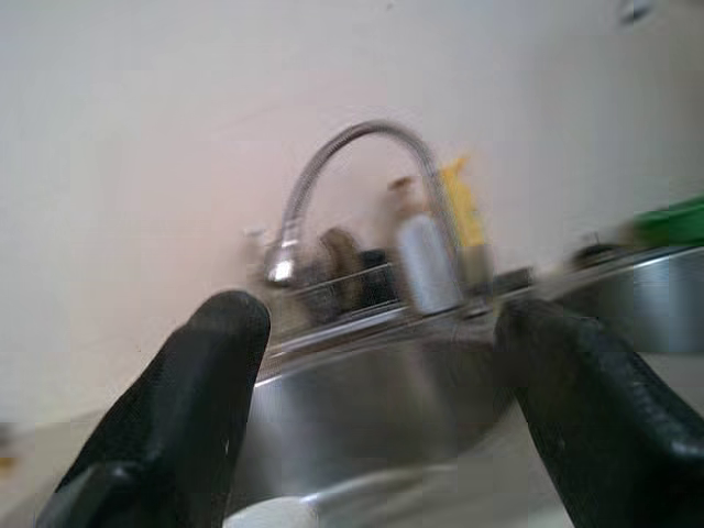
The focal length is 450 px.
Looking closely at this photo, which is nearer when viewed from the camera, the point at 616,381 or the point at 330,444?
the point at 616,381

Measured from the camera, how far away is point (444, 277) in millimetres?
604

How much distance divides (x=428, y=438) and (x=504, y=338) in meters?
0.46

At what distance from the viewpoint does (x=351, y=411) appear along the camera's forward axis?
556 millimetres

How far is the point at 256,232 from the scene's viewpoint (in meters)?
0.63

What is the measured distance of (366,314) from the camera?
605mm

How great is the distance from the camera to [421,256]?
1.997 feet

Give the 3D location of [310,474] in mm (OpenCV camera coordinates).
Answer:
(-55, 254, 540)

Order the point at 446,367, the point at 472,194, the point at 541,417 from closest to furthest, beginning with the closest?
the point at 541,417 → the point at 446,367 → the point at 472,194

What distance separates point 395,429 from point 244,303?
1.614ft

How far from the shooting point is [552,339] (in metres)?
0.08

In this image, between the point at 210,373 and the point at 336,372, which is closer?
the point at 210,373

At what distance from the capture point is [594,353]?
0.07 m

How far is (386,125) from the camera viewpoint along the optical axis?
1.732 ft

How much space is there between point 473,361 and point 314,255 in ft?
0.87

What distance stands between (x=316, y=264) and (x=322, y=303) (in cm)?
5.4

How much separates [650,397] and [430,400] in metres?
0.48

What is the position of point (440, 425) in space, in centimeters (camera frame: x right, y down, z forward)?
(9.5, 18.2, 50.7)

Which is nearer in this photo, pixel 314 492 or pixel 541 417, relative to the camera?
pixel 541 417

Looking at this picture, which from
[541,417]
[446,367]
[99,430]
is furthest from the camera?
[446,367]

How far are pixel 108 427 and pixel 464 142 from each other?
25.91 inches

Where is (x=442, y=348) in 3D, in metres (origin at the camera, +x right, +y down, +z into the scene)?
(0.099, 0.096, 0.512)

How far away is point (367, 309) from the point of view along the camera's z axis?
1.996 ft
